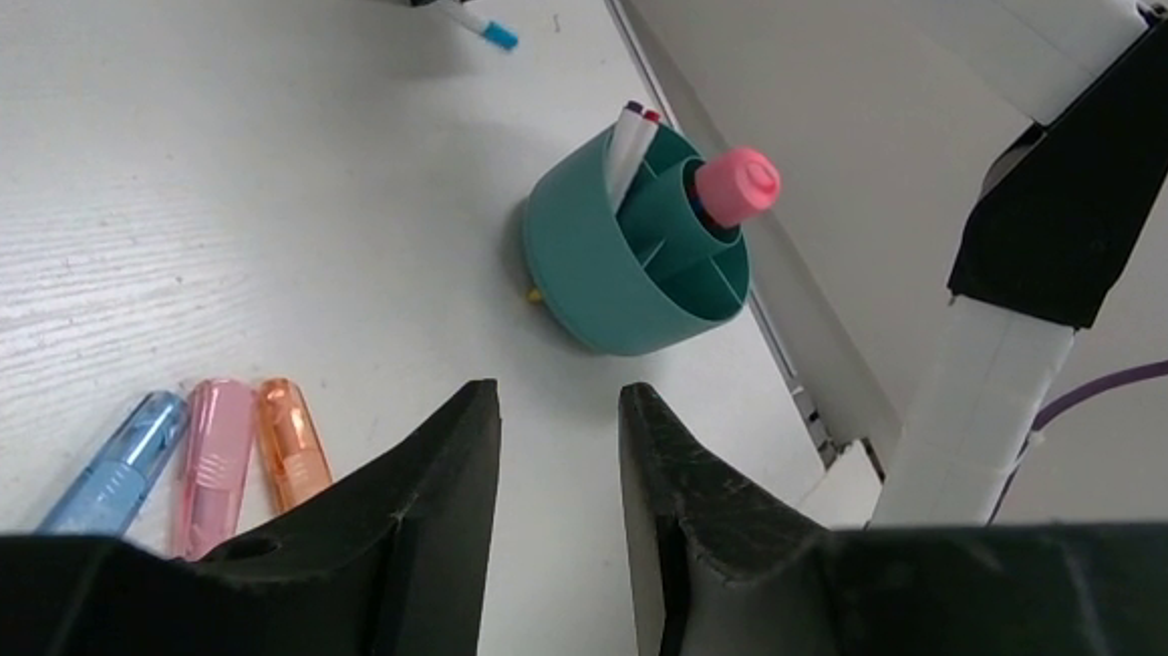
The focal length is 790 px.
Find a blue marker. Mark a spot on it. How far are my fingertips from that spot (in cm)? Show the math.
Where the fingertips would meet: at (556, 395), depth ≈ 14.9 cm
Blue marker: at (101, 504), depth ≈ 29.4 cm
Forward = object depth − fingertip depth = 29.4 − 14.9 = 14.5 cm
Right of the fingertips ≈ -17.7 cm
Down from the fingertips ≈ 5.7 cm
Straight-line distance = √(forward² + right² + down²) = √(14.5² + (-17.7)² + 5.7²) = 23.6 cm
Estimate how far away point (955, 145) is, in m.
0.697
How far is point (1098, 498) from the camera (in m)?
0.698
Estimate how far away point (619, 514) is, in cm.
51.1
